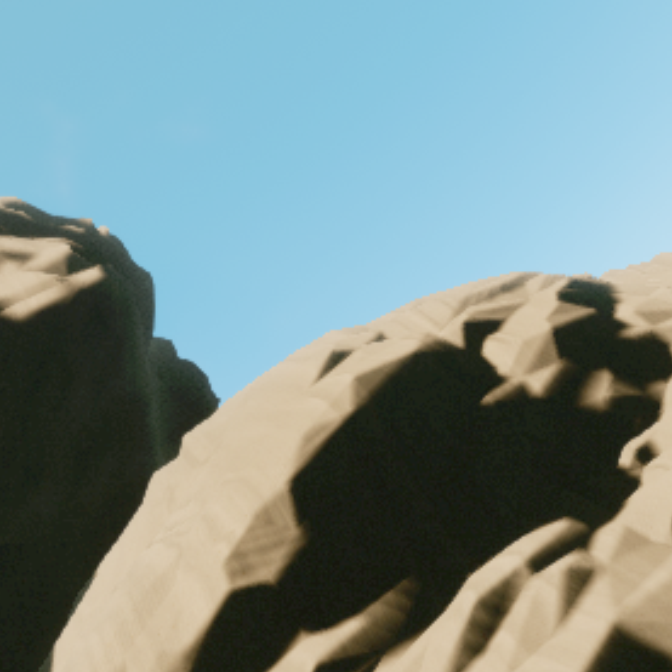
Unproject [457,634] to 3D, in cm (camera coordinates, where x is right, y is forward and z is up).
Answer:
(171, 1175, -394)

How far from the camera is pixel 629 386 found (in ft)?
54.1

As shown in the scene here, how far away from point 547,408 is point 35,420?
782 inches

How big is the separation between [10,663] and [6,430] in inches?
272

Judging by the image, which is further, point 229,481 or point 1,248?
point 1,248

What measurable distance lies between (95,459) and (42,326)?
17.7 ft

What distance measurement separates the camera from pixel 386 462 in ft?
47.1

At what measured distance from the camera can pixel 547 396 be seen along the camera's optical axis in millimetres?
16201

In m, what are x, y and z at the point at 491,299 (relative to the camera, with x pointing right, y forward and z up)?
(3.75, 18.65, 0.98)

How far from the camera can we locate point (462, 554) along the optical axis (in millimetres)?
13520

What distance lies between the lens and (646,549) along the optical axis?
515 inches

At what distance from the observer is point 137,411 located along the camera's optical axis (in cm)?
3358

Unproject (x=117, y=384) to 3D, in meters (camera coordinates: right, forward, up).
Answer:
(-8.95, 33.71, -1.66)

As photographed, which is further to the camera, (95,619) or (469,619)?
(95,619)

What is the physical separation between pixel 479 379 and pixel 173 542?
665 cm

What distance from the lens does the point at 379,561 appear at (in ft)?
43.5

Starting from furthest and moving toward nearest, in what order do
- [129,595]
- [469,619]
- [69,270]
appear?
[69,270] > [129,595] > [469,619]

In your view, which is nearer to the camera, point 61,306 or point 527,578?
point 527,578

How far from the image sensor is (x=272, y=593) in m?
12.6

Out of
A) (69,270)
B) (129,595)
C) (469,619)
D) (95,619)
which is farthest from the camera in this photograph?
(69,270)

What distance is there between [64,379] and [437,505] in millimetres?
20524

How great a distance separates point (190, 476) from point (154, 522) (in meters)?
1.98

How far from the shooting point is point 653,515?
13.5 metres
